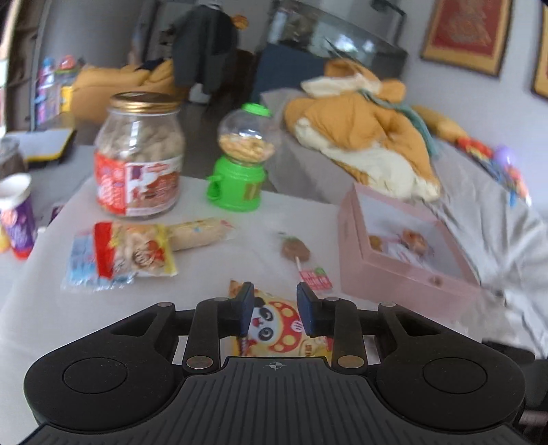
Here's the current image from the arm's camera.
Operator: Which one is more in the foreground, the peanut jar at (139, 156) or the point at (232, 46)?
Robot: the peanut jar at (139, 156)
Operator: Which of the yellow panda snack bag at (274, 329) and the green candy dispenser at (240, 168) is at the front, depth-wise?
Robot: the yellow panda snack bag
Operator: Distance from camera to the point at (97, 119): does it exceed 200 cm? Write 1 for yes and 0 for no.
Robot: 0
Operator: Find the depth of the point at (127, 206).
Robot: approximately 26.9 cm
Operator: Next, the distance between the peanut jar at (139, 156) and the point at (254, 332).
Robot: approximately 21.7 cm
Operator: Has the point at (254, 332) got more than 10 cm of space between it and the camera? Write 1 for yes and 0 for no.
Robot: 1
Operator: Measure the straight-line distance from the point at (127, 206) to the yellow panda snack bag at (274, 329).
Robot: approximately 21.7 cm
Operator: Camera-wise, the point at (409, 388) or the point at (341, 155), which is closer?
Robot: the point at (409, 388)
